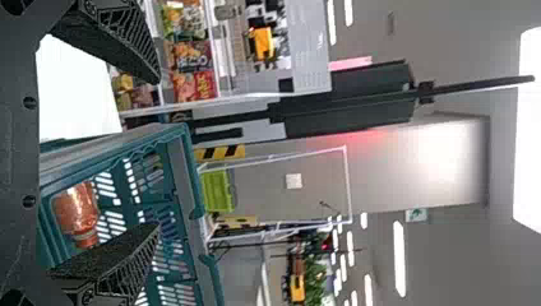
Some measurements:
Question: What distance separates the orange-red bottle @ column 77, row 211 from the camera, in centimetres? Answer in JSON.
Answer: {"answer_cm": 45.6}

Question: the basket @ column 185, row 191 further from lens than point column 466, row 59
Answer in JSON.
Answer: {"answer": false}

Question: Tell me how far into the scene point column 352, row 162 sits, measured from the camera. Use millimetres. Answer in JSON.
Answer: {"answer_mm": 2252}

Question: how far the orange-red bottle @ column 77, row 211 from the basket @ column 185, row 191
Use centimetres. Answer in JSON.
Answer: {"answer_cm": 17.6}

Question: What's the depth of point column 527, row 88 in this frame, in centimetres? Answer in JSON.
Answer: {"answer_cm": 165.3}

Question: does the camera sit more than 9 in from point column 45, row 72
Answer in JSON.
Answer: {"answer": true}

